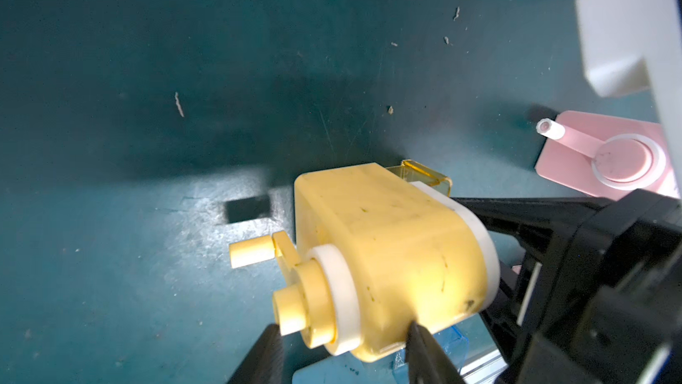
Q: What's the planar correction from the current tool axis to the pencil sharpener at pixel (391, 244)?
A: 1.5 cm right, then 3.0 cm up
Q: How much more forward travel do the fingers need to be level with the pencil sharpener at pixel (391, 244)?
A: 1.2 cm
